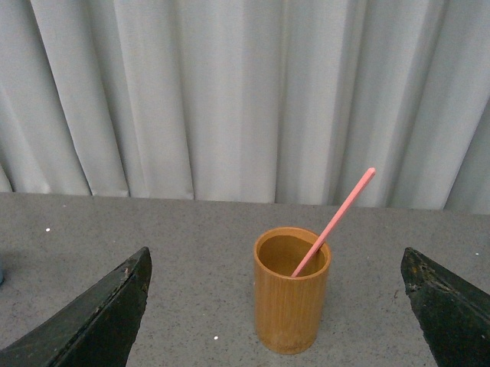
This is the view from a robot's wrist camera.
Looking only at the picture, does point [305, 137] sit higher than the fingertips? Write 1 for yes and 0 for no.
1
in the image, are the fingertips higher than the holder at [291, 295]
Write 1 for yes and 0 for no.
1
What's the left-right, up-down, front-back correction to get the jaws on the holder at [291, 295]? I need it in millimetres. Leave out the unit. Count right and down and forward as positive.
(+38, +178, +135)
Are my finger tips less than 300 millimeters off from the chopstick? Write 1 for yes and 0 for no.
1
